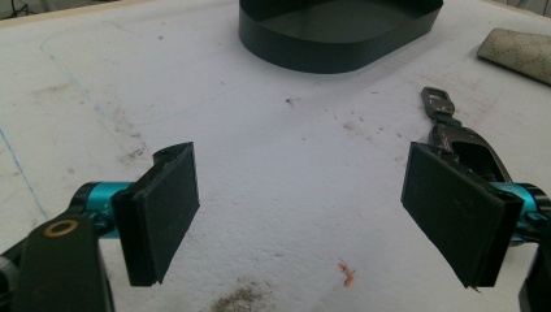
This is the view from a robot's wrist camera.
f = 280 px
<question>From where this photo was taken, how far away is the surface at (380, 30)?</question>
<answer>13.7in</answer>
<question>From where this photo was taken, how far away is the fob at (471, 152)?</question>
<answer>7.2in</answer>
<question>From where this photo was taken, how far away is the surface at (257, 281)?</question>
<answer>5.1in</answer>
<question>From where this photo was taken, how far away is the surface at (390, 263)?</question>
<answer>5.6in</answer>
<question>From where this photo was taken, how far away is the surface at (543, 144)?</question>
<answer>8.8in</answer>
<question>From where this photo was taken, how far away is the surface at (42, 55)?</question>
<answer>9.4in</answer>
